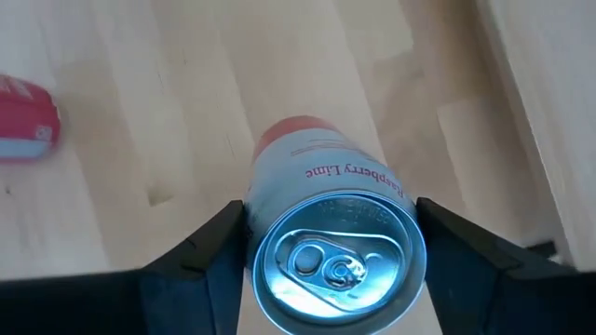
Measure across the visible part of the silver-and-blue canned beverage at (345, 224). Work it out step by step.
Actual span ≈ 5.0 cm
Opposite edges: (249, 226), (417, 224)
Span in the image = √((417 - 249)² + (226 - 224)²) = 168 px
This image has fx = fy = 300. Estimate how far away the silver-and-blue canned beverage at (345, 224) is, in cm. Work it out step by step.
Depth = focal length · actual span / span in the image = 300 · 5.0 / 168 = 8.9 cm
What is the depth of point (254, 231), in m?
0.09
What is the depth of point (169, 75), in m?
0.24
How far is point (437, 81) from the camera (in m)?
0.23
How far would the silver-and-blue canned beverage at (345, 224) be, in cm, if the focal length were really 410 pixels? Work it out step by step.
Depth = focal length · actual span / span in the image = 410 · 5.0 / 168 = 12.2 cm
